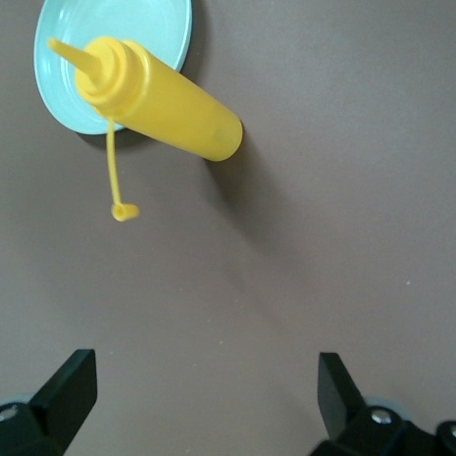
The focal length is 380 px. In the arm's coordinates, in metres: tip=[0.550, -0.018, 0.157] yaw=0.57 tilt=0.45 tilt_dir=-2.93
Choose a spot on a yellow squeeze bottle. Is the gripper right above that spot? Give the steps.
Yellow squeeze bottle: pixel (131, 88)
Going straight down, the gripper lands at: (300, 301)
Gap right in the picture ≈ -0.056 m
Gap up in the picture ≈ 0.135 m
Picture right, in the arm's axes = (cos(yaw), sin(yaw)) = (cos(0.57), sin(0.57)) = (0.842, 0.540)
Picture up, in the arm's axes = (-sin(yaw), cos(yaw)) = (-0.540, 0.842)
Move = gap right · picture right + gap up · picture up = -0.056 · (0.842, 0.540) + 0.135 · (-0.540, 0.842) = (-0.120, 0.083) m
New position = tip + move = (0.550, -0.018) + (-0.120, 0.083) = (0.430, 0.065) m
Distance to move = √((-0.120)² + 0.083²) = 0.146 m
Lined up (within 0.02 m)? 0.146 ≥ 0.02, so no
